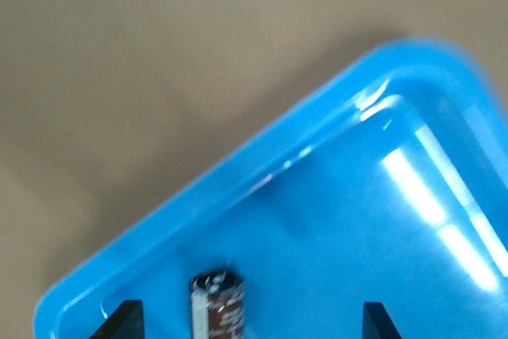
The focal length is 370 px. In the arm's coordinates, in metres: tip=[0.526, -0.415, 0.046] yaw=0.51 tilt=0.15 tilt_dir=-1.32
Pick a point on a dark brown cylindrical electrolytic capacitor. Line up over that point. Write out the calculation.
Dark brown cylindrical electrolytic capacitor: at (217, 292)
Going straight down, the gripper lands at: (261, 271)
Error right in the picture ≈ -0.024 m
Error up in the picture ≈ -0.006 m
Picture right, in the arm's axes = (cos(yaw), sin(yaw)) = (cos(0.51), sin(0.51)) = (0.873, 0.488)
Picture up, in the arm's axes = (-sin(yaw), cos(yaw)) = (-0.488, 0.873)
Move = error right × picture right + error up × picture up = -0.024 × (0.873, 0.488) + (-0.006) × (-0.488, 0.873) = (-0.018, -0.017) m
Goal = tip + move = (0.526, -0.415) + (-0.018, -0.017) = (0.508, -0.432) m
Distance to move = √((-0.018)² + (-0.017)²) = 0.025 m
Lined up before moving (within 0.02 m)? 0.025 ≥ 0.02, so no
